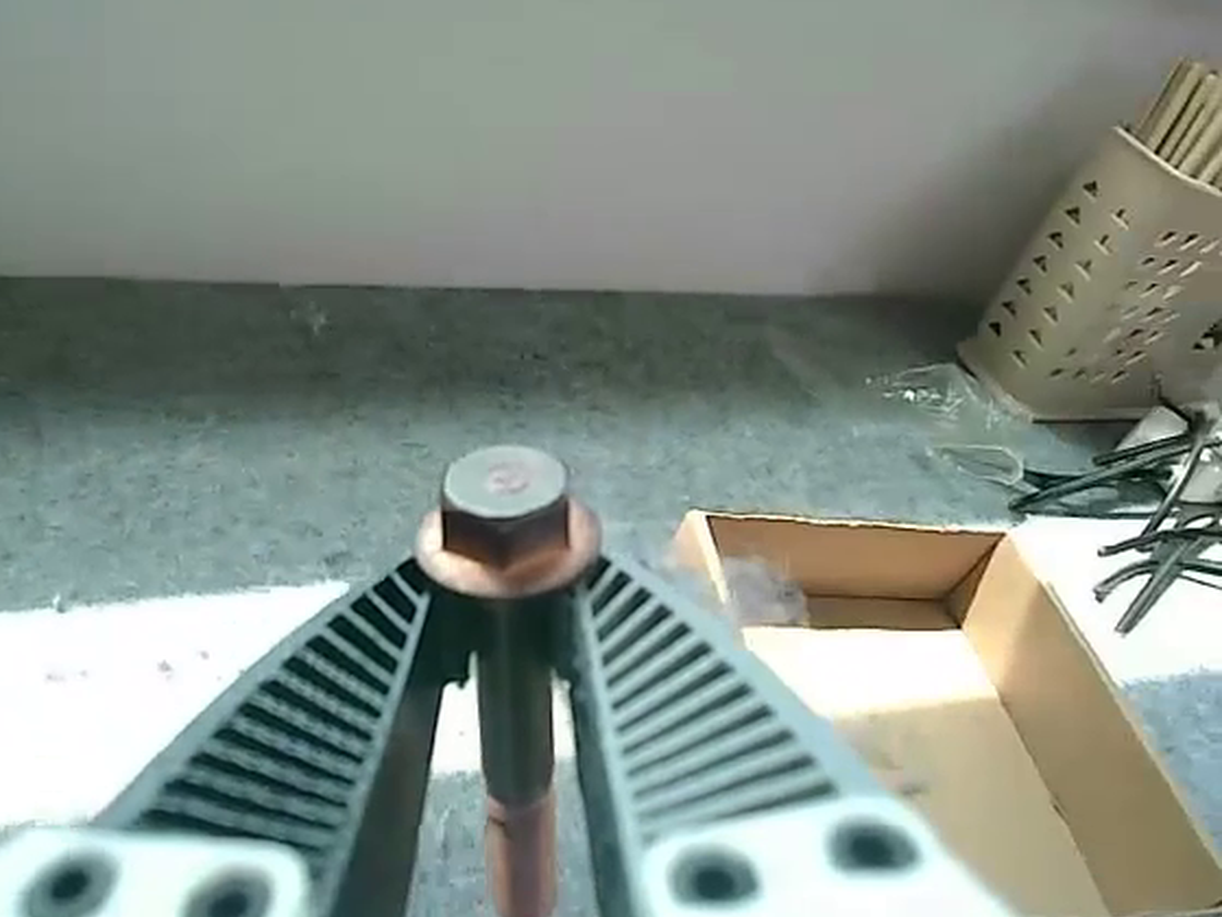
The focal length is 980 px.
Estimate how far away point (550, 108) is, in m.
0.48
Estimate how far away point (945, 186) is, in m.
0.59
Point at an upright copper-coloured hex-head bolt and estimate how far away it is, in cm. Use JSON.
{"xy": [507, 516], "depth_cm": 11.6}
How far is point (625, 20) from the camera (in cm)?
45.5
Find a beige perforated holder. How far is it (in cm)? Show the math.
Position in the image: (1113, 284)
Endpoints: (1034, 416), (1191, 177)
Apparent size = √((1191 - 1034)² + (416 - 177)²) = 286 px
Actual size ≈ 16.0 cm
Distance = focal length × actual size / apparent size = 980 × 16.0 / 286 = 54.8 cm
